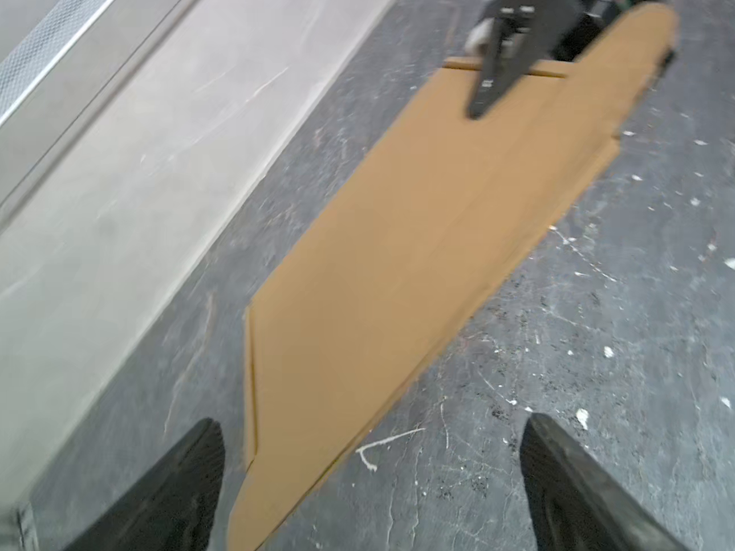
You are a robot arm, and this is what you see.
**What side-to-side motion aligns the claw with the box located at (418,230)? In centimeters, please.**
Right: 2.9 cm

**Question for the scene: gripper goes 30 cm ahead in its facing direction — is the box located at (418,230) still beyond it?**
No

